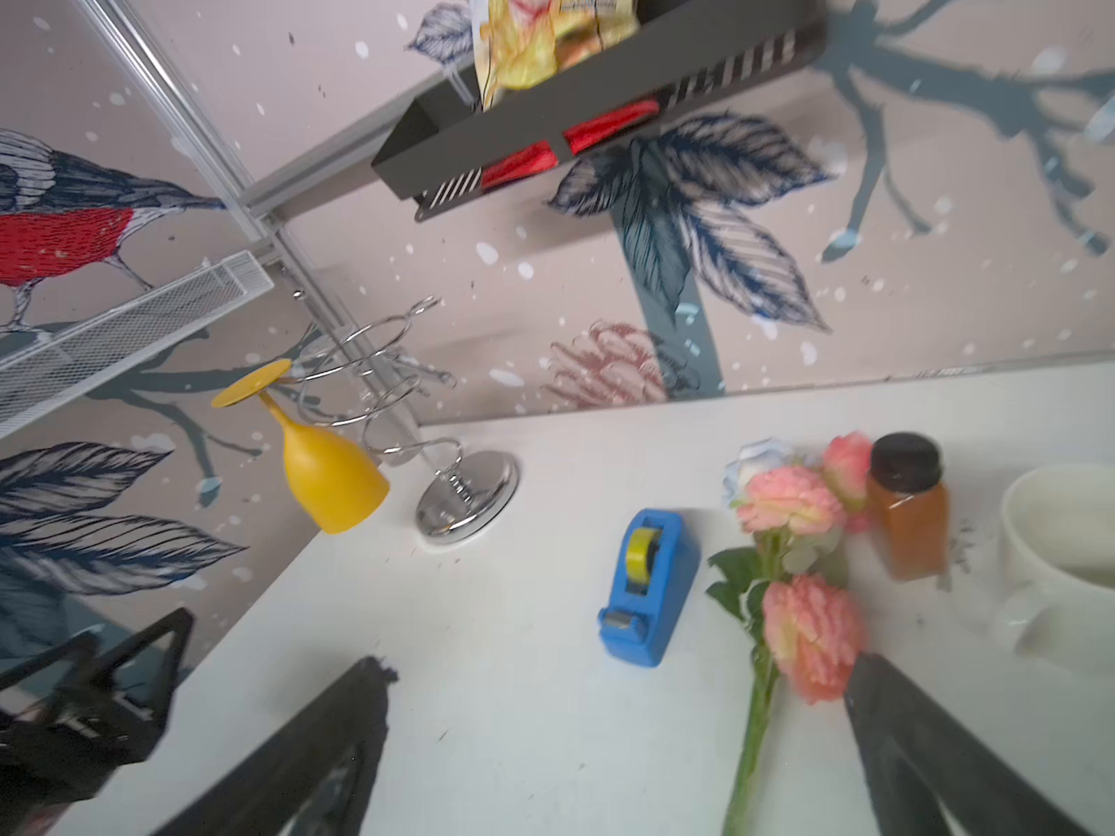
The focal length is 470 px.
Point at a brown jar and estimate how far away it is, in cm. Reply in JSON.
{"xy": [906, 492], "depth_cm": 31.0}
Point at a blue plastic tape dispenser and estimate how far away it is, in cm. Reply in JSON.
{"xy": [659, 555], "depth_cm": 40.5}
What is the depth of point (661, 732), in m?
0.344
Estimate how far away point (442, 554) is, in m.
0.585
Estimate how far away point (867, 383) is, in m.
0.542
